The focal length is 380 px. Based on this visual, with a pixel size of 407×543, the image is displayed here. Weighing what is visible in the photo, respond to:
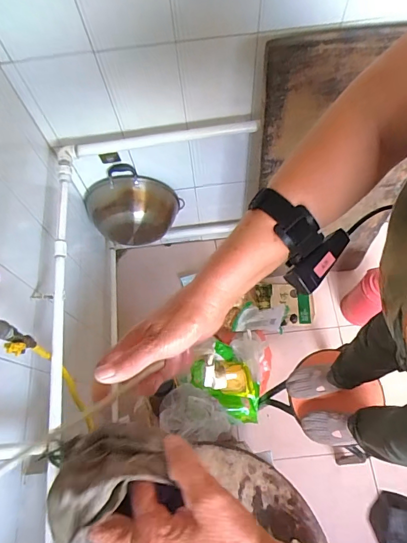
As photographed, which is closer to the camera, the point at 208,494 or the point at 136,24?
the point at 208,494

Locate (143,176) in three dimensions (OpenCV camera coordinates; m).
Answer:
(-0.217, -0.346, 1.377)

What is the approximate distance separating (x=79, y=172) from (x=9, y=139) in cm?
29.8

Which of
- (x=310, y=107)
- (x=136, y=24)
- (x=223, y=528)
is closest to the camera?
(x=223, y=528)

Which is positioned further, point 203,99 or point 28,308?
point 203,99

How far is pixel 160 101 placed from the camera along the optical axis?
1147mm

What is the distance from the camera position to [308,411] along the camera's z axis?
1128 millimetres

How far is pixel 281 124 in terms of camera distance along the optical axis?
40.56 inches

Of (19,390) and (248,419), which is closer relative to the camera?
(19,390)

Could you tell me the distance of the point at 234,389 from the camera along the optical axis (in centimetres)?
136.7

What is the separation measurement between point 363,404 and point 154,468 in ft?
3.266

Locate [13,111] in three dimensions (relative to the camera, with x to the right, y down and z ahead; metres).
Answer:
(-0.539, -0.454, 1.078)

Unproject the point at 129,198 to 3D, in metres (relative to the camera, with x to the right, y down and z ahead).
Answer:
(-0.262, -0.256, 1.336)

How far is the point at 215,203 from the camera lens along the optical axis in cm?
157.3

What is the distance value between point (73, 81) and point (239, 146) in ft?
1.867

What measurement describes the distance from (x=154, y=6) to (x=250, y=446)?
146.4 cm

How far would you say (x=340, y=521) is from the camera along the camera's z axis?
1.378 metres

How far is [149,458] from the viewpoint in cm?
28.6

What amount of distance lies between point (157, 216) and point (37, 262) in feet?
1.627

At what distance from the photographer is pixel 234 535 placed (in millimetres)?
246

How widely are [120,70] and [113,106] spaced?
0.456 ft

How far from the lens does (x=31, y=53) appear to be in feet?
3.059

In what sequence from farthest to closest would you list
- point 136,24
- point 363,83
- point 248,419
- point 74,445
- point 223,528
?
point 248,419 → point 136,24 → point 74,445 → point 363,83 → point 223,528
